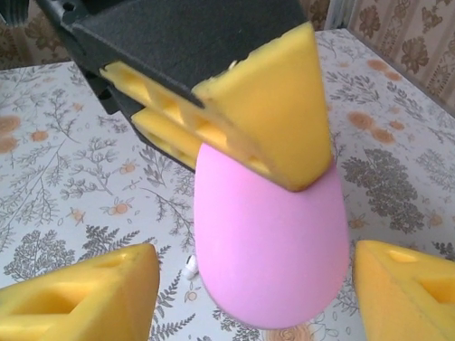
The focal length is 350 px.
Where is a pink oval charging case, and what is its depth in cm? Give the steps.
Location: (272, 244)
Endpoints: (195, 236), (347, 236)
Span in the image = 347 - 195 = 152 px
True span ≈ 3.9 cm
Depth = focal length × true span / span in the image = 350 × 3.9 / 152 = 9.0 cm
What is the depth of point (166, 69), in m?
0.080
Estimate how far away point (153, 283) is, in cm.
9.0
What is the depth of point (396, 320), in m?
0.069
